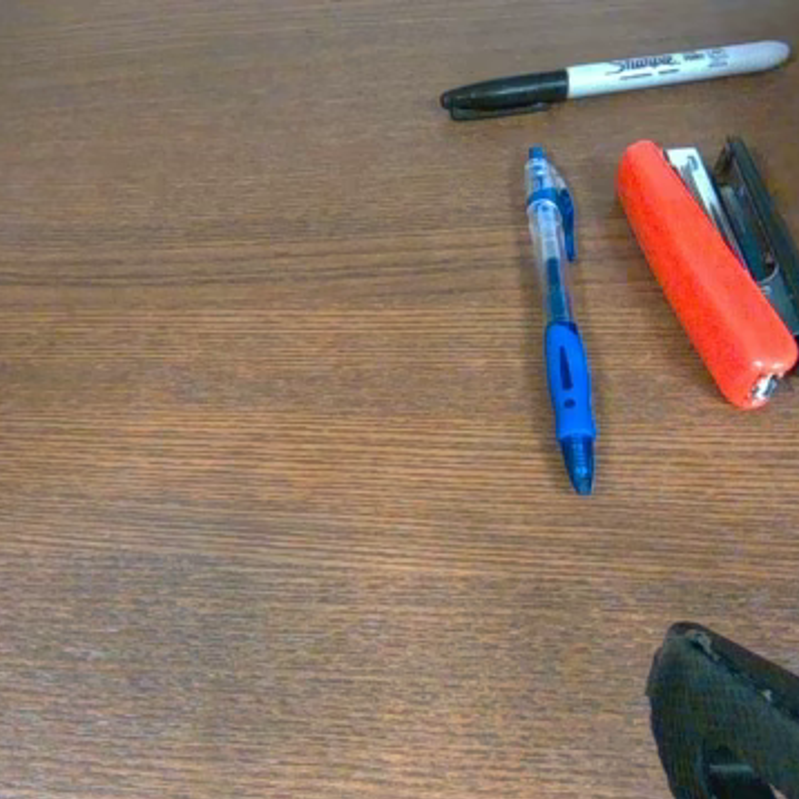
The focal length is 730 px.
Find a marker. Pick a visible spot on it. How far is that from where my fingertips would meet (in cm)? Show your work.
Where the fingertips would meet: pixel (301, 659), depth ≈ 9.5 cm
Marker: pixel (507, 97), depth ≈ 29.7 cm
Forward = object depth - fingertip depth = 29.7 - 9.5 = 20.2 cm
Right of the fingertips ≈ 8.3 cm
Down from the fingertips ≈ -16.0 cm
Straight-line distance = sqrt(forward^2 + right^2 + down^2) = sqrt(20.2^2 + 8.3^2 + (-16.0)^2) = 27.1 cm
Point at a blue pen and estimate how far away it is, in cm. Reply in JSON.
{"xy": [552, 201], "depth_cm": 26.0}
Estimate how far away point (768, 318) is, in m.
0.20
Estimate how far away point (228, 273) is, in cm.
27.8
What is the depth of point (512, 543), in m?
0.20
